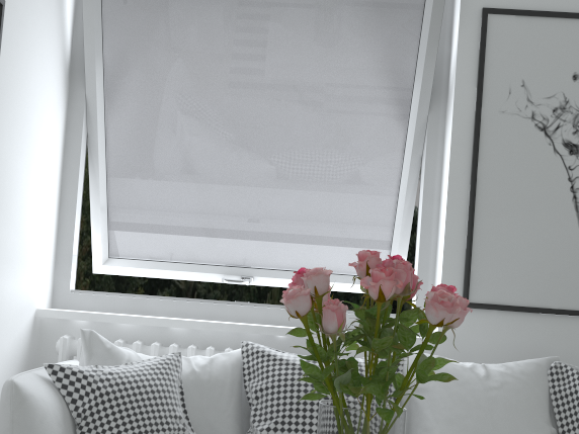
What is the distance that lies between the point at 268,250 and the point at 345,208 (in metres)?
0.36

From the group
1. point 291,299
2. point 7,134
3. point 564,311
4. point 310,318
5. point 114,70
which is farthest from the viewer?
point 114,70

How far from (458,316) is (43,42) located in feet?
6.45

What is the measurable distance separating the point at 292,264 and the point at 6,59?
60.1 inches

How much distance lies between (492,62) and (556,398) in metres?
1.22

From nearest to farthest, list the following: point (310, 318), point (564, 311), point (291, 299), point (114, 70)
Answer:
point (291, 299)
point (310, 318)
point (564, 311)
point (114, 70)

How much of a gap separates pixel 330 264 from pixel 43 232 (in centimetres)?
120

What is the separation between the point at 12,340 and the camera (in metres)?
2.85

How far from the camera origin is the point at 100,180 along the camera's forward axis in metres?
3.56

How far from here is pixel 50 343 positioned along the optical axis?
10.4ft

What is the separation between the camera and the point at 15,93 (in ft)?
9.02

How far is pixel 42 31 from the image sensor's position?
9.85 ft

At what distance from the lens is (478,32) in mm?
3311

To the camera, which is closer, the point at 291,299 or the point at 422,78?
the point at 291,299

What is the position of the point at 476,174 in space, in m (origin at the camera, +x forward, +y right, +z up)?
(3.24, 0.66, 0.15)

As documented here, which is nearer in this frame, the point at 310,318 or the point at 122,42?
the point at 310,318

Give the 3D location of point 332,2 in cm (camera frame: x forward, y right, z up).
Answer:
(329, 15, 77)

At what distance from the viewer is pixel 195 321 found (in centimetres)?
313

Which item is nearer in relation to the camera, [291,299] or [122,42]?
[291,299]

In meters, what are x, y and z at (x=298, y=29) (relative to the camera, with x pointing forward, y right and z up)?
(3.33, 0.03, 0.68)

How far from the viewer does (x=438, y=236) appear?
11.0 ft

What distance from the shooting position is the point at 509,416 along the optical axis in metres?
2.67

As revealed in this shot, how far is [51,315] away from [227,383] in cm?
76
